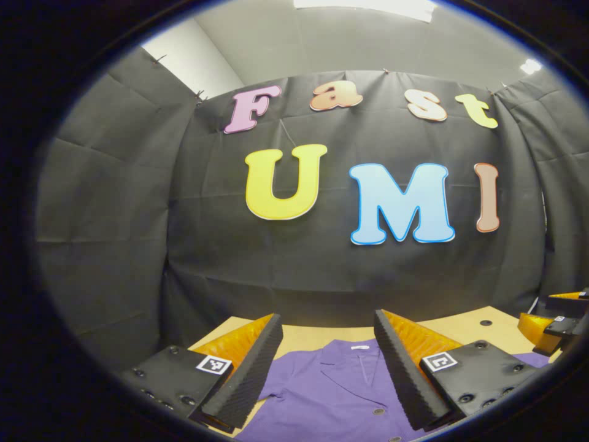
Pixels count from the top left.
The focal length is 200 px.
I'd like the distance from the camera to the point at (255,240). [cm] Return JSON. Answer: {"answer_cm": 79.8}
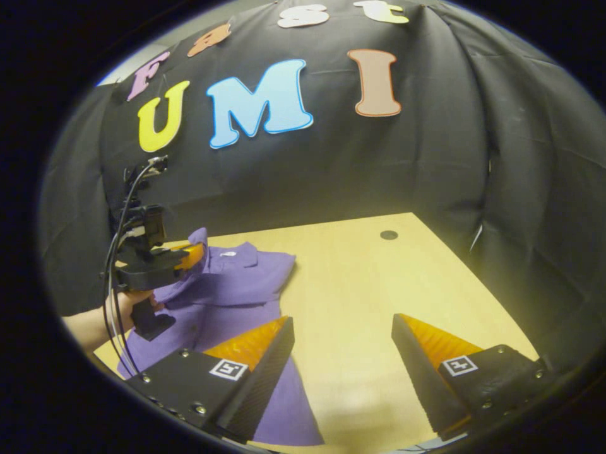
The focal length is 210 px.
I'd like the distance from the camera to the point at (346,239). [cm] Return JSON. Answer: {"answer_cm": 55.0}
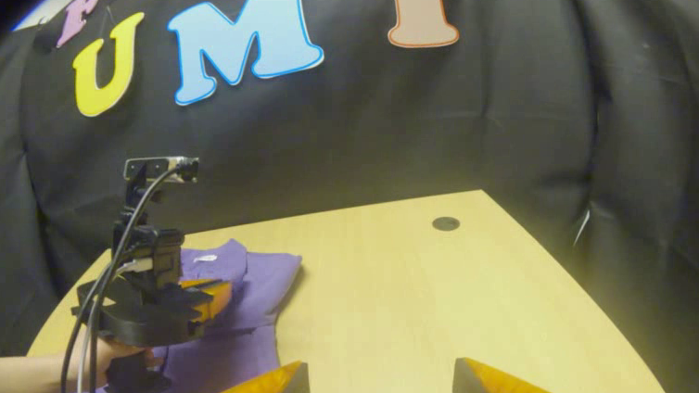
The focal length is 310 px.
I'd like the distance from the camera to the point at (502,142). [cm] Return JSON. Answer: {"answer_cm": 58.1}
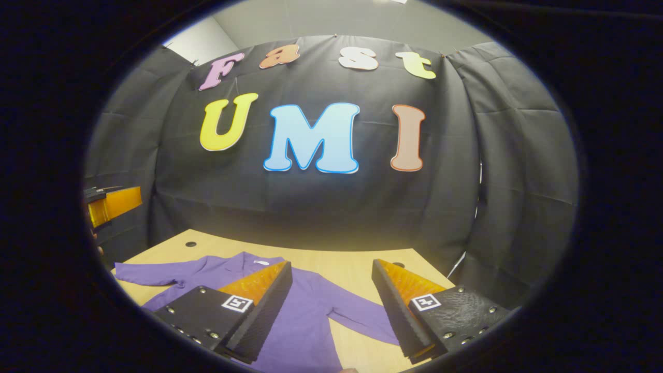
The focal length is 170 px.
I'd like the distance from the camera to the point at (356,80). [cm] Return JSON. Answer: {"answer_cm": 54.0}
